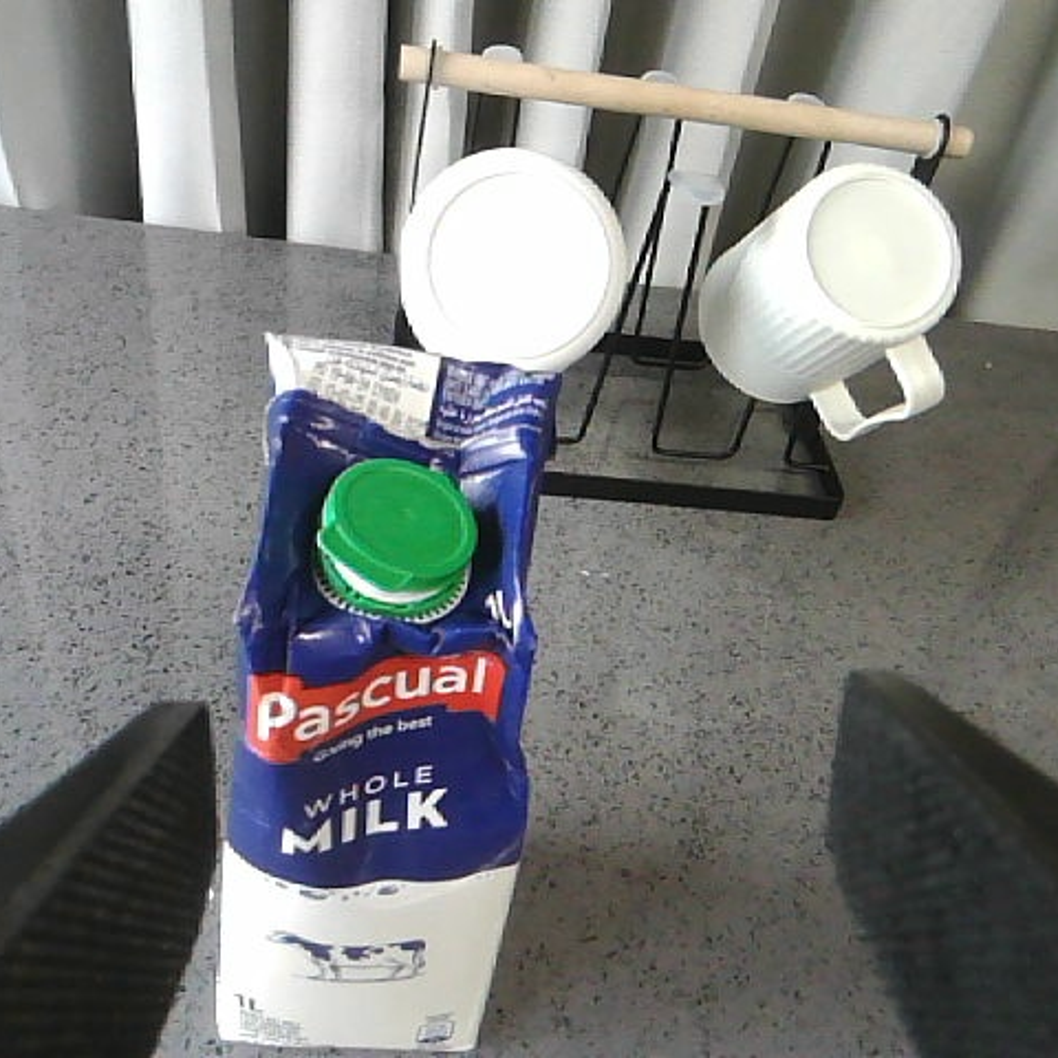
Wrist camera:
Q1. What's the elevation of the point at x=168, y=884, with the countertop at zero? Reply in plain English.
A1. It's 245 millimeters up.

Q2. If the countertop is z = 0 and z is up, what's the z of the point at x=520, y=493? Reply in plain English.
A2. Its height is 190 millimeters.

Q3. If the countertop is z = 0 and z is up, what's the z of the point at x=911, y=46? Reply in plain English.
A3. Its height is 162 millimeters.

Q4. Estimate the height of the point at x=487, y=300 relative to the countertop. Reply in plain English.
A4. Its height is 122 millimeters.

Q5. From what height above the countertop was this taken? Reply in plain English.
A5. It's 338 millimeters up.

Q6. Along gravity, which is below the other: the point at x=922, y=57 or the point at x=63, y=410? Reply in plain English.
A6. The point at x=63, y=410 is lower.

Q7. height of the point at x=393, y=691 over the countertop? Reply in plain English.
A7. Its height is 160 millimeters.

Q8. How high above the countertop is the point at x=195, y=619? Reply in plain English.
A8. Its height is 0 millimeters.

